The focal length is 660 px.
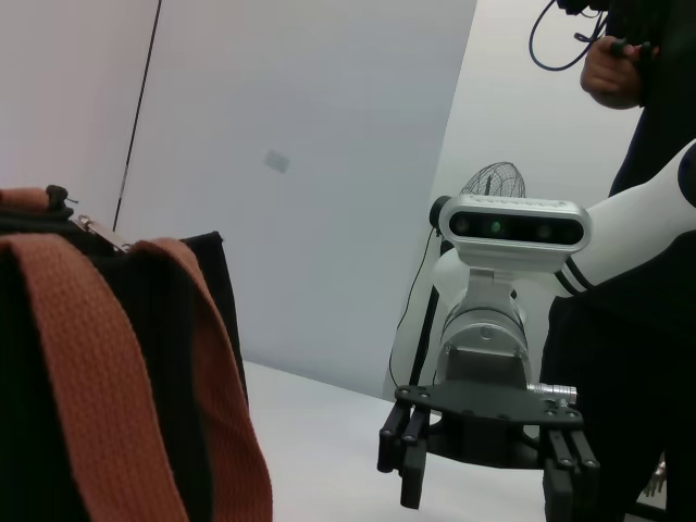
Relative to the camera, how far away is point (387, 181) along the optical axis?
838 mm

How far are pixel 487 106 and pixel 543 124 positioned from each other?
8.26 inches

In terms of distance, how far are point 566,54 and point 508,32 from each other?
1.088ft

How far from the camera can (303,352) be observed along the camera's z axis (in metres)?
0.866

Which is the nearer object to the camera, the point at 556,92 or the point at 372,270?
the point at 372,270

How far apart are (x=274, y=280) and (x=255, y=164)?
0.498ft

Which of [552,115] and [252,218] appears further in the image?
[552,115]

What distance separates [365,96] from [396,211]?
0.488 feet

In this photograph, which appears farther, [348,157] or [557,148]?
[557,148]

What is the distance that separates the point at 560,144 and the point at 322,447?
209.0cm

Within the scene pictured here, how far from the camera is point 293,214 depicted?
33.70 inches

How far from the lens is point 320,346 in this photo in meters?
0.863

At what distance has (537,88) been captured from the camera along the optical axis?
7.884ft

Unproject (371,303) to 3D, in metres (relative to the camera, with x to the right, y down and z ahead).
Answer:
(0.040, 0.052, 0.855)

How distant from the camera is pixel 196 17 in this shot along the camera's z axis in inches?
33.33

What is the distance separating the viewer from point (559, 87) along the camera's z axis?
2.394 metres

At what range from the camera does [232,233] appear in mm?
868

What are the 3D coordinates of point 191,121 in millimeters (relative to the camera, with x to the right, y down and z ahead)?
(-193, -185, 863)

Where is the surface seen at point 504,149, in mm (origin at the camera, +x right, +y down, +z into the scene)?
(601, -422, 2449)

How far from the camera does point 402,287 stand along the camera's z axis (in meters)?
0.848

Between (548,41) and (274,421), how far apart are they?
1.896 metres
